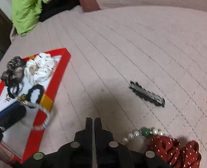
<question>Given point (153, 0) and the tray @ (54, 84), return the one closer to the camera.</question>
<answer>I'd say the tray @ (54, 84).</answer>
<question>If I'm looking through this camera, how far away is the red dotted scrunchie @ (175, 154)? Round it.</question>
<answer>Roughly 9 cm.</answer>
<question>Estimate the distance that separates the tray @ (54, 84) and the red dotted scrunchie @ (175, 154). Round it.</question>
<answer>Somewhere around 23 cm.</answer>
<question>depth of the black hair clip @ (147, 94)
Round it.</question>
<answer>That's 17 cm.</answer>
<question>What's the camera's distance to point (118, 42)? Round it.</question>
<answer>Its depth is about 25 cm.</answer>
